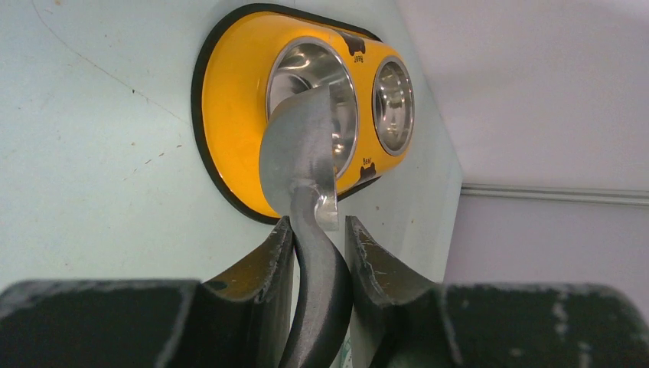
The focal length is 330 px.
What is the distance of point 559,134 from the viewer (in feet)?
2.242

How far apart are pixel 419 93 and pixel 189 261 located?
0.529 meters

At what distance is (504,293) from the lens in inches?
1.32

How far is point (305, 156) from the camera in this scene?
0.157 metres

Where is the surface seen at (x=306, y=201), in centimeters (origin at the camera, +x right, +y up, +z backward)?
(-0.9, -0.7, -14.5)

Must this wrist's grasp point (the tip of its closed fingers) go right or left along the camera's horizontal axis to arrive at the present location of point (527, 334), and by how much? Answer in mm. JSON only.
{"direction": "right", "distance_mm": 21}

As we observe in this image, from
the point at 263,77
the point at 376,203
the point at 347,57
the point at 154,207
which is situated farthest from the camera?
the point at 376,203

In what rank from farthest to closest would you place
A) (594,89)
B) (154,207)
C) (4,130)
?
(594,89) → (154,207) → (4,130)

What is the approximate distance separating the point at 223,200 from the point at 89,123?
11.4cm

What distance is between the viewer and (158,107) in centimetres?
23.7

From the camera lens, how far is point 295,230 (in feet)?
0.424

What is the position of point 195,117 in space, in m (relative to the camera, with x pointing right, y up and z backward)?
(-0.104, 0.052, -0.259)

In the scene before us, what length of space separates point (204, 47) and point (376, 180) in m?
0.315

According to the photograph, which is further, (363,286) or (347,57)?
(347,57)

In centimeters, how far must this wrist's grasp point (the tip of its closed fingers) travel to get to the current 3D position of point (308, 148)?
3.8

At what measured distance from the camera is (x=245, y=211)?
30.2 cm

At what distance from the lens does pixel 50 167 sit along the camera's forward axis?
189mm

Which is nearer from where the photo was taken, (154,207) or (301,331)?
(301,331)

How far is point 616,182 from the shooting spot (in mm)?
757

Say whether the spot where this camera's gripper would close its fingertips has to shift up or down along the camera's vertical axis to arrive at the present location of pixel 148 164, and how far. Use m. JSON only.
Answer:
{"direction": "up", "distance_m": 0.033}

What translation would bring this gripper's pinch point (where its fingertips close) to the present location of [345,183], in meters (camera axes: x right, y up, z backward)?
(0.022, 0.020, -0.212)

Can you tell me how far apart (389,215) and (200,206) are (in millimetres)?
360

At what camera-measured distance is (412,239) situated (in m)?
0.644

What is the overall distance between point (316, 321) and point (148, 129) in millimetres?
199

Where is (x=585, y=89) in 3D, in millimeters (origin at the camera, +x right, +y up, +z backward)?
(454, 166, -572)

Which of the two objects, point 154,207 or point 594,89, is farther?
point 594,89

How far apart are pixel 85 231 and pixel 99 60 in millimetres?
108
